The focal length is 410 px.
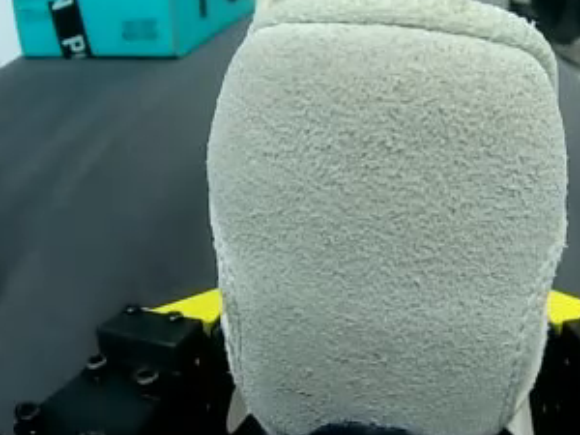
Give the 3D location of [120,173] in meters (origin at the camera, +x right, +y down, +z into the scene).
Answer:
(-0.105, -0.022, 0.236)

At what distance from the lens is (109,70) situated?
0.375m

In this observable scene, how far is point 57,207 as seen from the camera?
0.213 meters

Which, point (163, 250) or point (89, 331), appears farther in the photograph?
point (163, 250)

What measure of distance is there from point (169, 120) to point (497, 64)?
0.863ft

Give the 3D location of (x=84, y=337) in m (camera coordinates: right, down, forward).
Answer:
(-0.087, 0.053, 0.150)

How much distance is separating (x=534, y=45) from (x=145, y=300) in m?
0.163

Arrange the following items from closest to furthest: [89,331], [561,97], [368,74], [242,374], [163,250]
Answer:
[368,74] < [242,374] < [89,331] < [163,250] < [561,97]

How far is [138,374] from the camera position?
0.253 feet

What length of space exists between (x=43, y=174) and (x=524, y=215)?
0.900 feet

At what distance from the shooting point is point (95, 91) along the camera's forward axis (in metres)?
0.334

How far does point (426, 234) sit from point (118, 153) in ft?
0.784

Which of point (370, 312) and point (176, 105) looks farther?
point (176, 105)

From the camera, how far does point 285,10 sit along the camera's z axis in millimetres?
63

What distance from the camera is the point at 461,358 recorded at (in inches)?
2.47

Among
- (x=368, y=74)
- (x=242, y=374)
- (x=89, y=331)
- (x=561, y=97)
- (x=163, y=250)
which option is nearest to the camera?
(x=368, y=74)

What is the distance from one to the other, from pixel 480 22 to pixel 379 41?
17 mm

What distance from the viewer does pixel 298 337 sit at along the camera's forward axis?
69 mm

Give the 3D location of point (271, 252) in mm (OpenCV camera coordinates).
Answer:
(-3, 6, 67)

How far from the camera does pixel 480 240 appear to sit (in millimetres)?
58

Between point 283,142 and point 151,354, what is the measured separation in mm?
52

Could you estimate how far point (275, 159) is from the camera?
0.063 m
